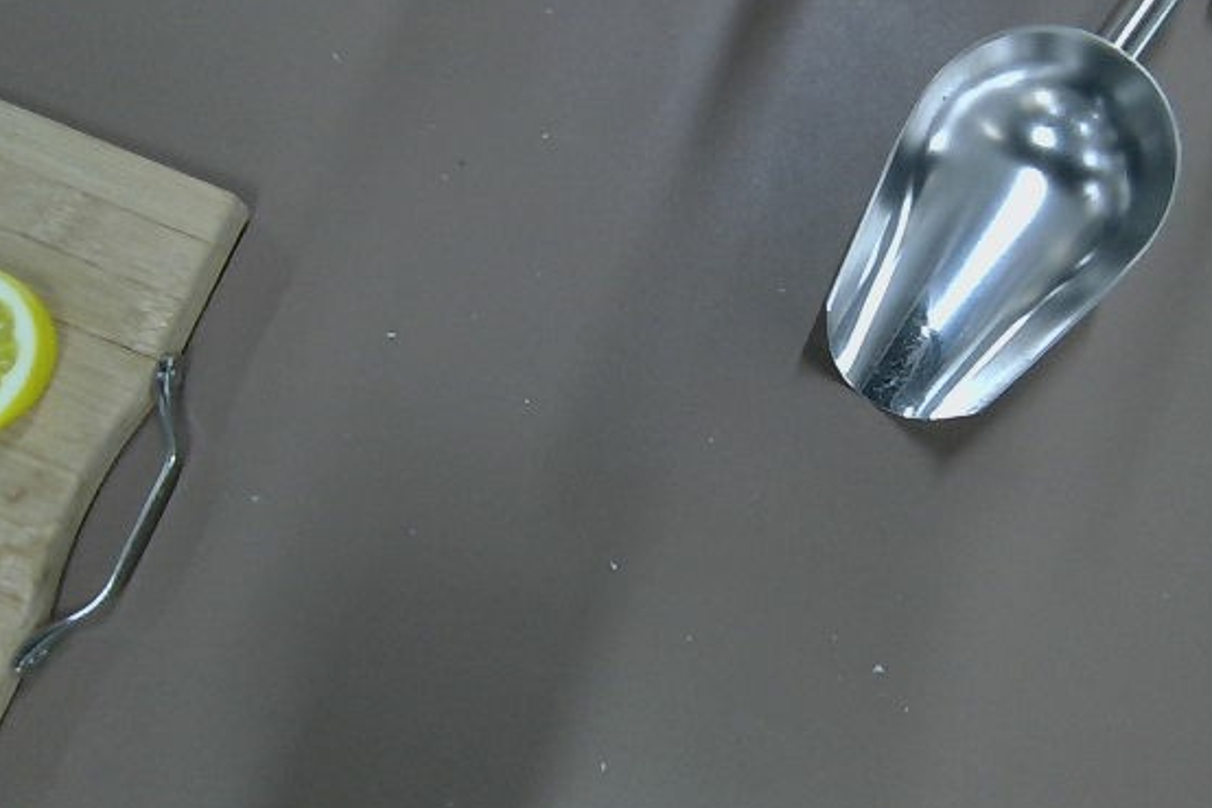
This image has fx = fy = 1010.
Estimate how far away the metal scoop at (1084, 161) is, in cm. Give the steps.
True size: about 9.6 cm
Opposite edges: (936, 72), (1169, 212)
Size in the image = sqrt((1169 - 936)^2 + (212 - 72)^2) = 272 px
Depth = focal length * true size / size in the image = 1010 * 9.6 / 272 = 35.6 cm
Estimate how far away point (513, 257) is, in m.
0.384
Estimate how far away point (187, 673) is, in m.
0.352
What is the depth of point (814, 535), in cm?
37.7
